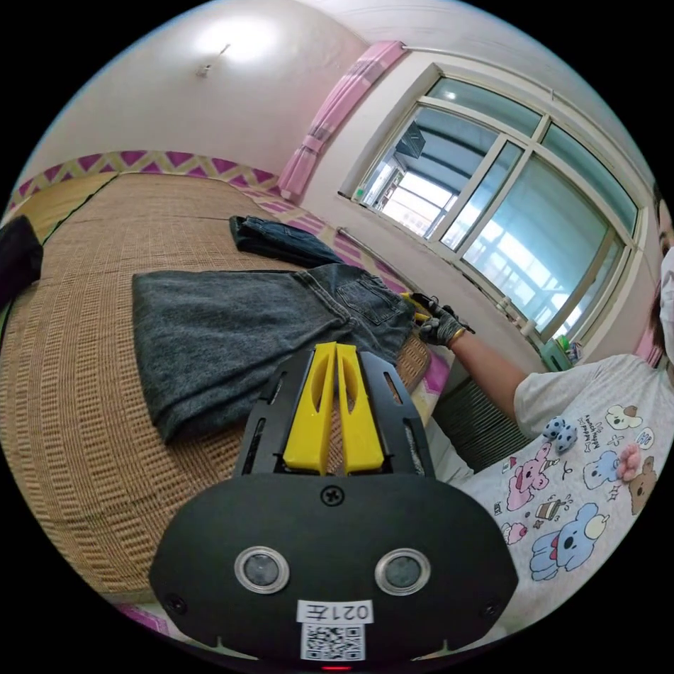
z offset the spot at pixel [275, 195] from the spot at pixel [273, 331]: 140.0 cm.
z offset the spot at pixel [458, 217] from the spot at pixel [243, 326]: 82.7 cm.
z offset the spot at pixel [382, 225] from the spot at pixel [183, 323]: 108.5 cm.
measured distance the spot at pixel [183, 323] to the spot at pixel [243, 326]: 8.6 cm.
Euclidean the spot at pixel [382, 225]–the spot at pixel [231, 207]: 101.2 cm.
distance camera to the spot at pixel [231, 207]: 72.5 cm.
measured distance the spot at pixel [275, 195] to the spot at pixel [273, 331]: 207.0 cm.
